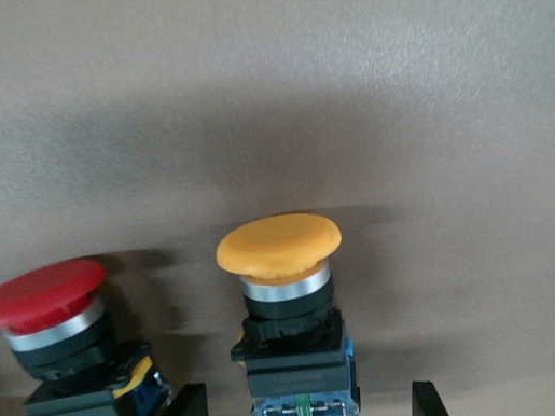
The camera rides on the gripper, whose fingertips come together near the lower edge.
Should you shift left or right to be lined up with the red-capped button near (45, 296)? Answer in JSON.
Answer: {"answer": "left"}
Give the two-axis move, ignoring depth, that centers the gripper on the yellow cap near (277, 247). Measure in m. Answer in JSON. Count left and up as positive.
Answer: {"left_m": 0.008, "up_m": 0.062}
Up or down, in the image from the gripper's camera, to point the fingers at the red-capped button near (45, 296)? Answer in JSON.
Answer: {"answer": "up"}
